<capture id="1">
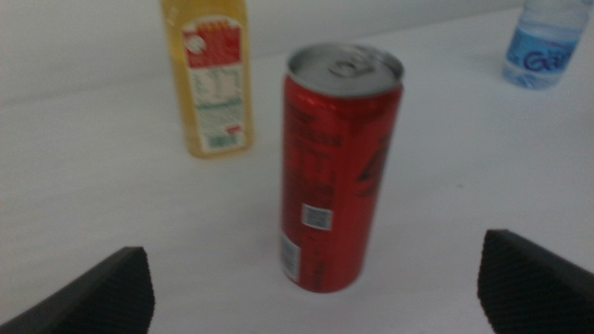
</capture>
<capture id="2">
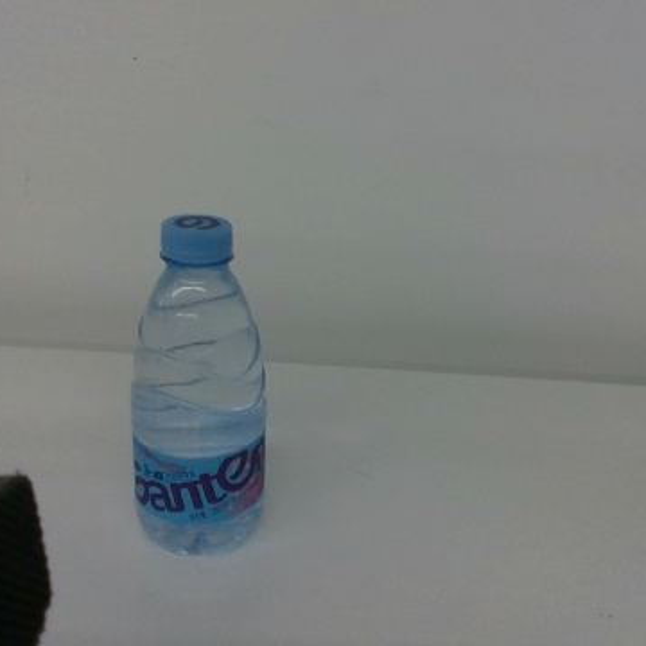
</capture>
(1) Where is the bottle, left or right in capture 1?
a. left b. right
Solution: b. right
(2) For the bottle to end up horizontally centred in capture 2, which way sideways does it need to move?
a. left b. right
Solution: b. right
